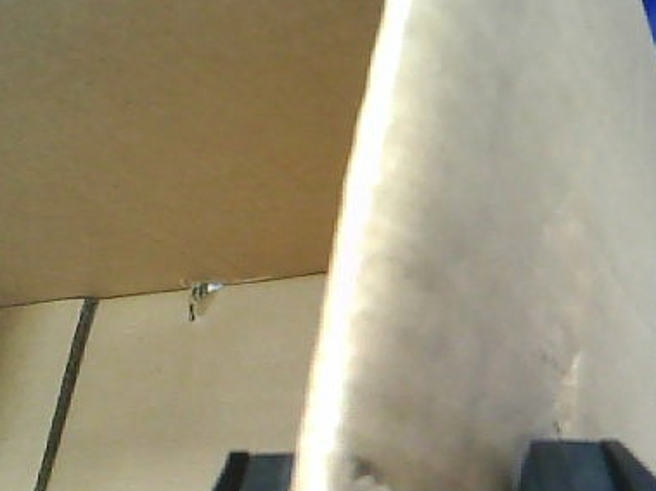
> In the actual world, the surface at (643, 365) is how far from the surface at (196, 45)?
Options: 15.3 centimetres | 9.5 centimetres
15.3 centimetres
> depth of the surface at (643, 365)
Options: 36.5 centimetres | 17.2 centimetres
17.2 centimetres
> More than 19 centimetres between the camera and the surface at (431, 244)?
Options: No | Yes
No
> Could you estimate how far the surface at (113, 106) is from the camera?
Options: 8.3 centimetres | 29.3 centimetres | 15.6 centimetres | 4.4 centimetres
29.3 centimetres
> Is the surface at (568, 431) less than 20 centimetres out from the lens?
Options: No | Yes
Yes
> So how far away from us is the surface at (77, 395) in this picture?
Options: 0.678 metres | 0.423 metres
0.423 metres
